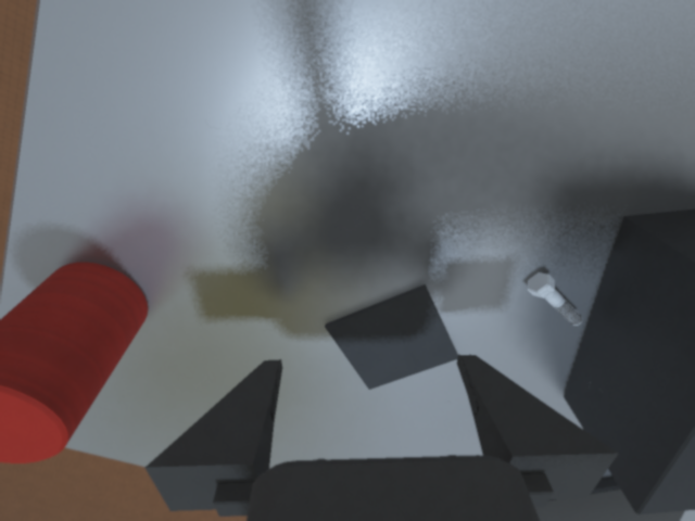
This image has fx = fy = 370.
Given 6 cm, is the surface at (295, 65) nearer the camera than that? Return a boolean.
False
Tell me how far it is between the bolt at pixel (546, 290) and the tile at pixel (394, 338). Answer in a sentence.
It's about 6.9 cm.
Length of the straight line joining the cylinder at pixel (62, 355) and the surface at (109, 29)? Tell me briefly.
Straight line: 10.0 cm.
In three-dimensional space, how far apart are the surface at (168, 264) and the surface at (295, 65)? Tell me briefly.
About 9.3 cm.
